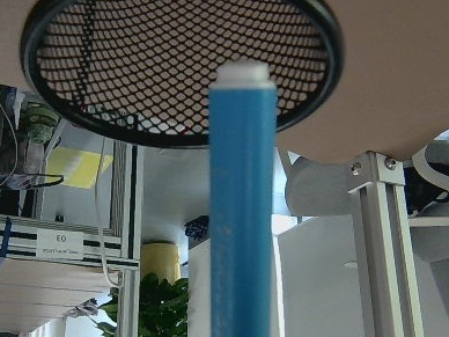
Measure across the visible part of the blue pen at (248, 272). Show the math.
Real size ~ 1.2 cm
Edge pixels: (211, 272), (271, 272)
Size in pixels = 271 - 211 = 60 px
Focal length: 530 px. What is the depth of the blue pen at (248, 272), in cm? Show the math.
Distance from the camera = focal length * real size / size in pixels = 530 * 1.2 / 60 = 10.6 cm
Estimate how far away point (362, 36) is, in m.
0.286
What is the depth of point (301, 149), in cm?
41.4
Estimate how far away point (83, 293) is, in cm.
121.1
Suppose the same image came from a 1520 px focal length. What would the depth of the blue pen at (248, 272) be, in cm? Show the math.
Distance from the camera = focal length * real size / size in pixels = 1520 * 1.2 / 60 = 30.4 cm
